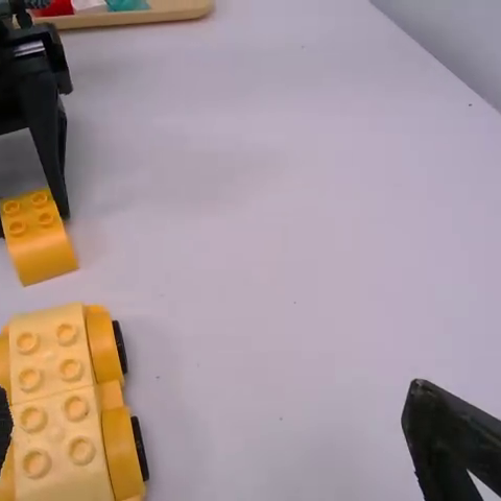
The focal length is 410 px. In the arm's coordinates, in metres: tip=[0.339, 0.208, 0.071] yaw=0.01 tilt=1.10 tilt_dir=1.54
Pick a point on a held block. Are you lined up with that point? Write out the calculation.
Held block: pixel (37, 238)
Where the gripper would land if it went straight down: (186, 481)
Offset right in the picture ≈ -0.087 m
Offset up in the picture ≈ 0.115 m
Picture right, in the arm's axes = (cos(yaw), sin(yaw)) = (cos(0.01), sin(0.01)) = (1.000, 0.010)
Picture up, in the arm's axes = (-sin(yaw), cos(yaw)) = (-0.010, 1.000)
Move = offset right × picture right + offset up × picture up = -0.087 × (1.000, 0.010) + 0.115 × (-0.010, 1.000) = (-0.088, 0.114) m
New position = tip + move = (0.339, 0.208) + (-0.088, 0.114) = (0.251, 0.322) m
Distance to move = √((-0.088)² + 0.114²) = 0.144 m
Lined up (within 0.02 m)? 0.144 ≥ 0.02, so no
